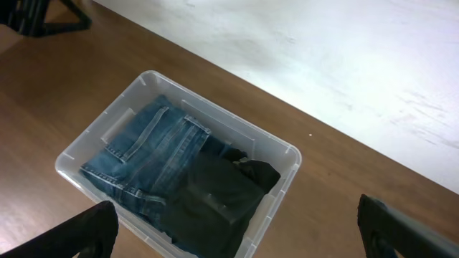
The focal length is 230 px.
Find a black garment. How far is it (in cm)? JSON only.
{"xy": [211, 208], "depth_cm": 37.4}
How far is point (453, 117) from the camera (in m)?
0.404
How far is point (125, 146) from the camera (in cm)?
46.8
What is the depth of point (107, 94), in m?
0.666
